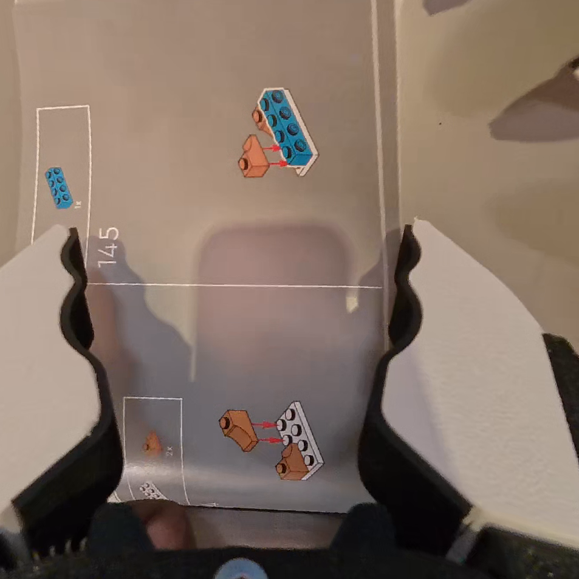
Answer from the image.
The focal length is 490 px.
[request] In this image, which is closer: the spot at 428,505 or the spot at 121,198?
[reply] the spot at 428,505
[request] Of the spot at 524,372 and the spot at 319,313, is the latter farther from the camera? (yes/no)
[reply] yes
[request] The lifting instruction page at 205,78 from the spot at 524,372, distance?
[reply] approx. 12.5 centimeters
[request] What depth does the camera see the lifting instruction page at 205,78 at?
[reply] approx. 15.3 centimeters
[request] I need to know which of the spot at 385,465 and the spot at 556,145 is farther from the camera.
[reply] the spot at 556,145
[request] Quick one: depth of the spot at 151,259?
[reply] approx. 15.7 centimeters
